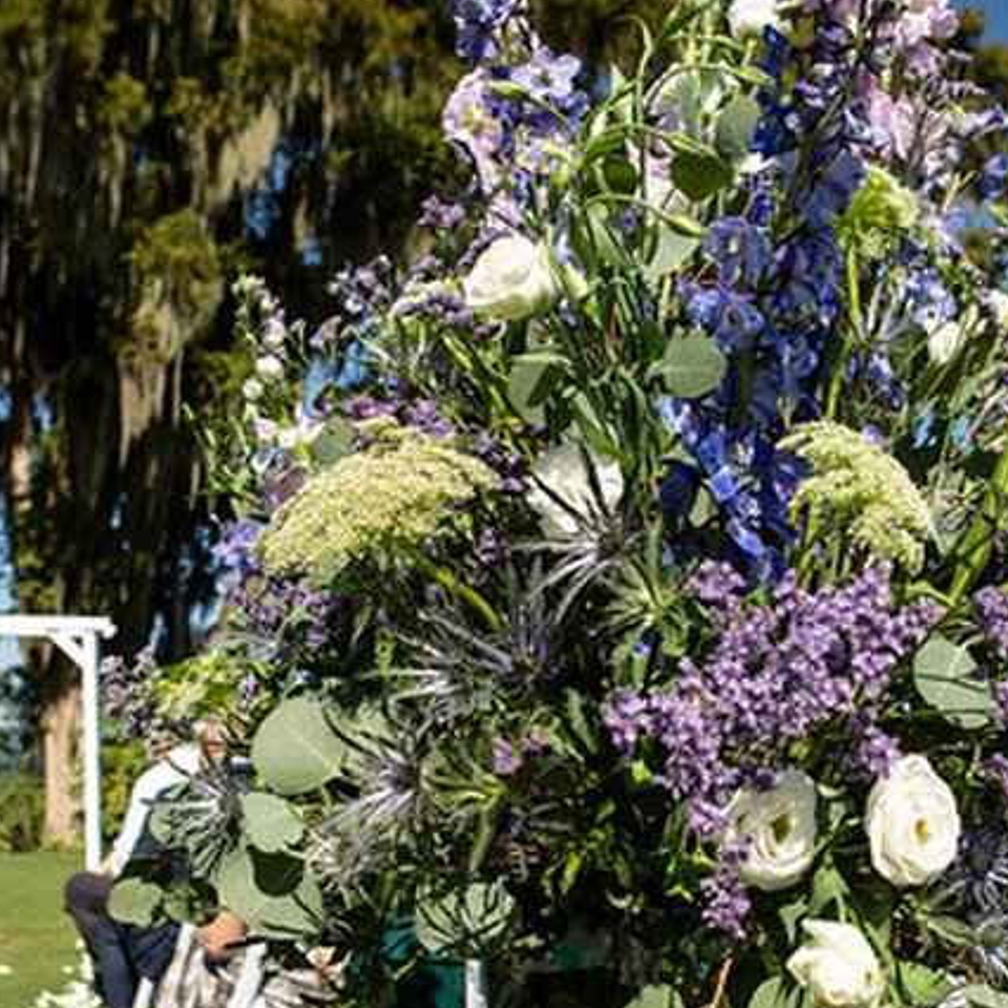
[request] Find the true width of the purple statice flower at (770, 696).
[reply] Around 0.17 m across.
[request] Please give distance of the purple statice flower at (770, 696) from the queen anne's lace flower at (372, 502).
[reply] About 0.29 m, straight-line.
[request] What distance separates the queen anne's lace flower at (372, 502) from the camera?
[reply] It's 1.25 m away.
